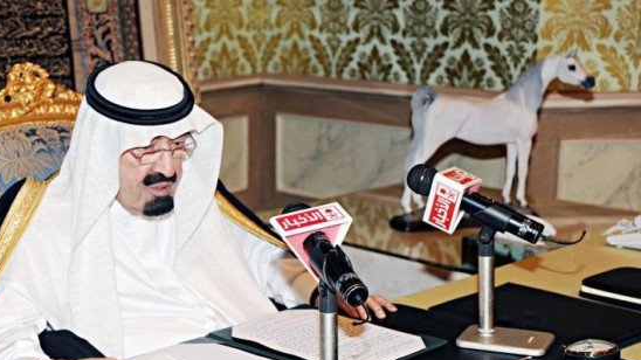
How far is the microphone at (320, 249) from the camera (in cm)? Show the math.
Opposite edges: (292, 203), (357, 306)
True size parallel to the image plane ≈ 15.0 cm
Size in pixels = √((357 − 292)² + (306 − 203)²) = 122 px
Focal length ≈ 1910 px
Distance from the camera = focal length × true size ÷ size in pixels = 1910 × 15.0 ÷ 122 = 234.8 cm
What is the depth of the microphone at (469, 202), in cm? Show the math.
Opposite edges: (423, 221), (550, 236)
True size parallel to the image plane ≈ 18.0 cm
Size in pixels = √((550 − 423)² + (236 − 221)²) = 128 px
Distance from the camera = focal length × true size ÷ size in pixels = 1910 × 18.0 ÷ 128 = 268.6 cm
